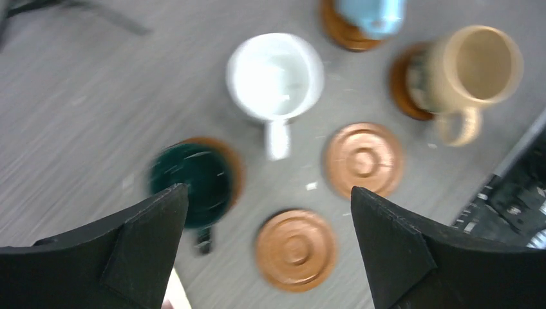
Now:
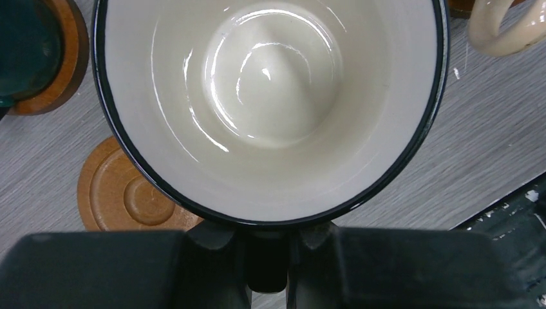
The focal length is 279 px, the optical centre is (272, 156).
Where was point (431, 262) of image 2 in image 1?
on the gripper
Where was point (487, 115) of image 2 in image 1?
[453, 161]
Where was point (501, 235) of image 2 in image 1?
[476, 218]
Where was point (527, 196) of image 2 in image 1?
[481, 196]
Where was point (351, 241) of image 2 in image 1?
on the gripper
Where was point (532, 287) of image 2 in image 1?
on the gripper
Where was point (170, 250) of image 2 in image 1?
on the gripper
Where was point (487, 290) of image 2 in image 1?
on the gripper
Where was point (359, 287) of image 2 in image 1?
on the gripper
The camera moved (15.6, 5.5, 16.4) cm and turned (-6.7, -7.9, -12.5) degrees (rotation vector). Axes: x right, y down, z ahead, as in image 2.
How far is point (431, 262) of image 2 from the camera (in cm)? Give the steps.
Match in image 1: it moves with the camera, so can't triangulate
Estimated depth ≈ 3.1 cm
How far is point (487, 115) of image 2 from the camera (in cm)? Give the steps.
Match in image 1: (453, 161)
Lens distortion: small
With the camera's turn undone = (453, 161) rotated by (6.7, 7.9, 12.5) degrees = (510, 175)
Disparity in y = 175 − 115 = 60 px
Pixels from centre = 175 − 156 = 19 px
Depth = (focal length × move down − pixels from centre × move ahead) ÷ disparity = (279 × 5.5 − 19 × 16.4) ÷ 60 = (1534.5 − 311.6) ÷ 60 = 1222.9 ÷ 60 = 20.4 cm
